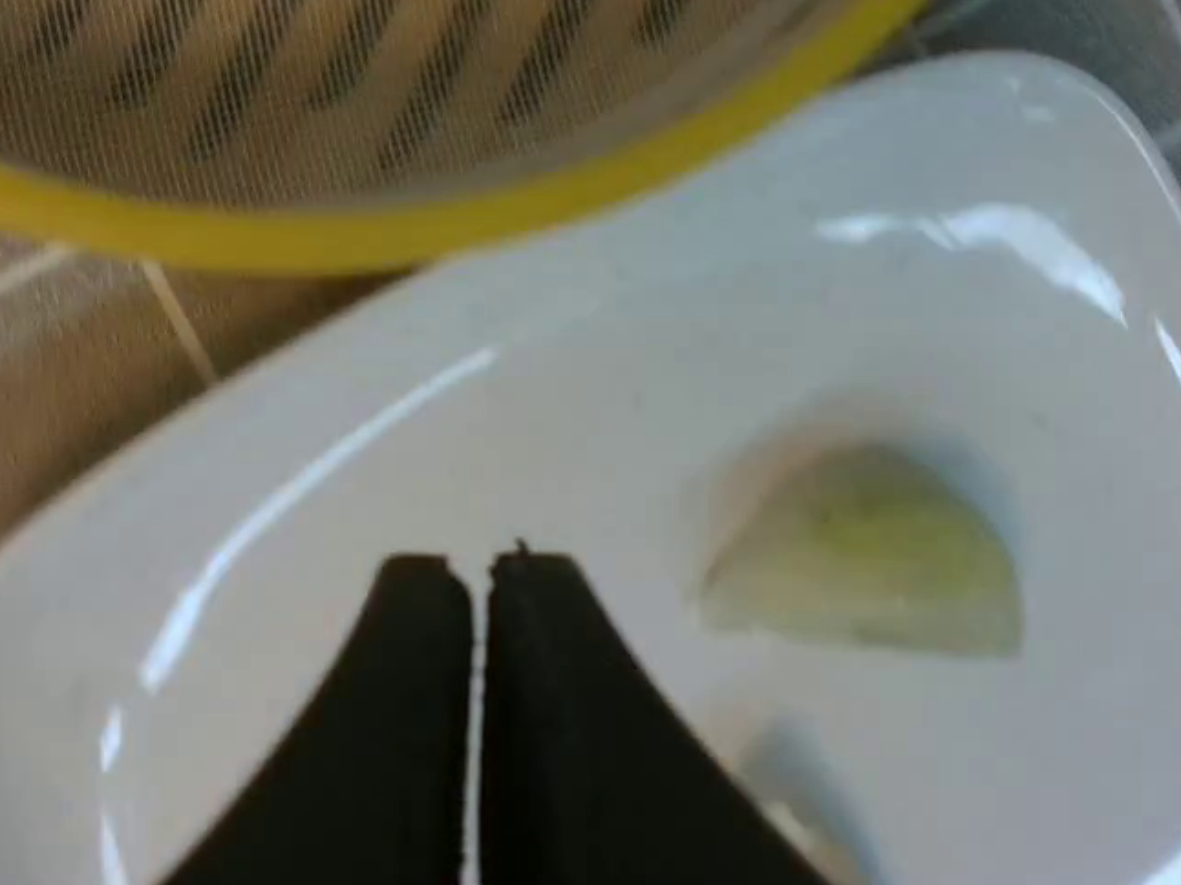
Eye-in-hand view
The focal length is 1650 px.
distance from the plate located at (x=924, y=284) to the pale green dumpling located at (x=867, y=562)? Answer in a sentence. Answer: The actual distance between the plate located at (x=924, y=284) and the pale green dumpling located at (x=867, y=562) is close to 5.3cm.
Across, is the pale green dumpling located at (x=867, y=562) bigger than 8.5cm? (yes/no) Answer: no
